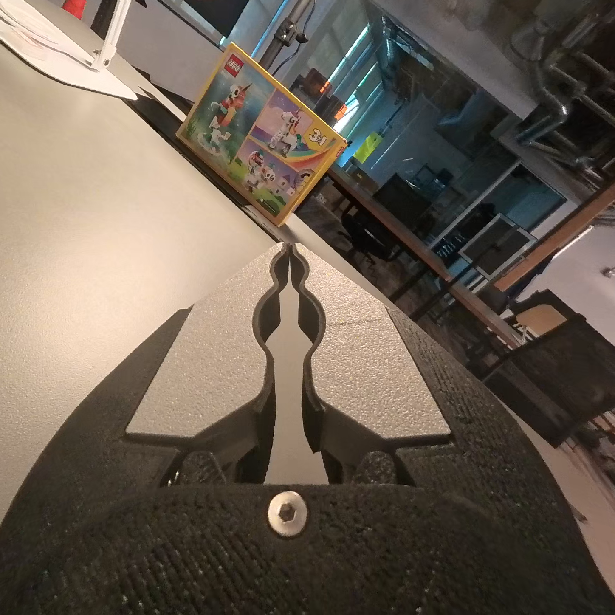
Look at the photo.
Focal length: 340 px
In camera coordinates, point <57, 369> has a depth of 5.5 in.
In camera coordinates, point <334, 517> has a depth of 2.1 in.
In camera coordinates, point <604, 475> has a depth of 176.7 in.
